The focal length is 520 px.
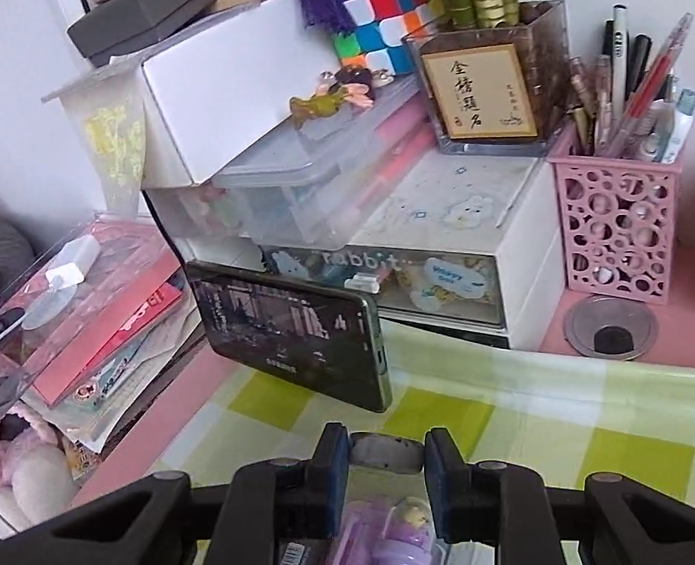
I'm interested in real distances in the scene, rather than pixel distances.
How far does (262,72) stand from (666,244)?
240 millimetres

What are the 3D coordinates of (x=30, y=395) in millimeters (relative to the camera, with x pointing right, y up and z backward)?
(-382, -128, -544)

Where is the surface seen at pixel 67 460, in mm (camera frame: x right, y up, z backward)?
(-350, -212, -565)

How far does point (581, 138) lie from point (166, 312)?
1.534 feet

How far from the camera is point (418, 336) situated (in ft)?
0.88

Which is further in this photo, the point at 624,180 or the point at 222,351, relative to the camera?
the point at 222,351

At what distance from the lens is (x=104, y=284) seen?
531 millimetres

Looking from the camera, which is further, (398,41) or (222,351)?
(222,351)

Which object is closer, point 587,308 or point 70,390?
point 587,308

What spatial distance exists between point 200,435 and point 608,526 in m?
0.30

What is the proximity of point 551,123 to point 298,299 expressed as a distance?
17.3cm

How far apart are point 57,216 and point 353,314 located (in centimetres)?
73.8

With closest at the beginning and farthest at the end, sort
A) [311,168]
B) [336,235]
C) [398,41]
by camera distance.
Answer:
[311,168]
[336,235]
[398,41]

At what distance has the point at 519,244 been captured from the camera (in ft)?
0.79

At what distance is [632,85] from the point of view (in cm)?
24.3

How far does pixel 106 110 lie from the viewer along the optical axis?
24.4 cm

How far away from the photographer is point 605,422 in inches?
9.36

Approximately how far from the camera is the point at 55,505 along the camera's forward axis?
50.5 centimetres

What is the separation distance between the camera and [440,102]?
282 millimetres

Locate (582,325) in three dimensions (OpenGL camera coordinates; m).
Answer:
(0.140, -0.025, -0.294)

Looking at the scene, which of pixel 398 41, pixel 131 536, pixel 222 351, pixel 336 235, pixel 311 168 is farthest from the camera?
pixel 222 351

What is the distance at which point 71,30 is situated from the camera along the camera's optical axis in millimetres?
255

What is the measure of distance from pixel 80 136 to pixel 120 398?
32.5cm
